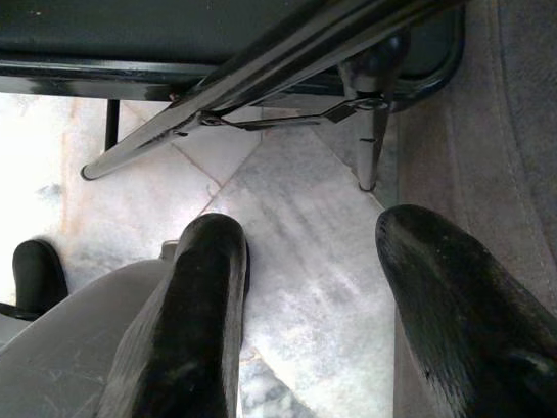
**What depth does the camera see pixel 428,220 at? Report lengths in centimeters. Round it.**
9 cm

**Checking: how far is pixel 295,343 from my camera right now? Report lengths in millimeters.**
626 mm

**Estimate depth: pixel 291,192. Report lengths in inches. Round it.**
25 in

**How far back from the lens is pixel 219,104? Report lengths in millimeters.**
196 mm

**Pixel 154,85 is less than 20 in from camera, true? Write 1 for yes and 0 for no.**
1

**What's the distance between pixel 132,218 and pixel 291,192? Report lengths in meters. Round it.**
0.24 m

